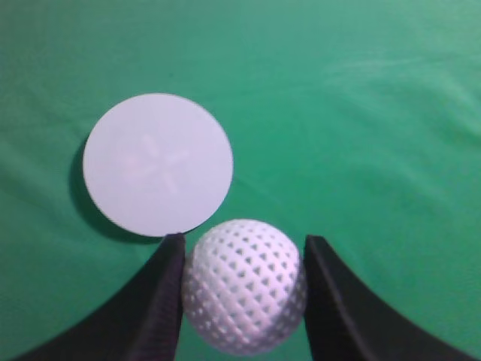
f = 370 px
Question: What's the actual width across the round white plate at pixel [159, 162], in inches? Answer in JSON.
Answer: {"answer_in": 4.7}

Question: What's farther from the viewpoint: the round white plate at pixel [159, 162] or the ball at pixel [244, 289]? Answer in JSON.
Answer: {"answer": "round white plate"}

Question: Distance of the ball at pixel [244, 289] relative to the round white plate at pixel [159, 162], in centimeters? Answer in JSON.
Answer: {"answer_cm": 22.1}

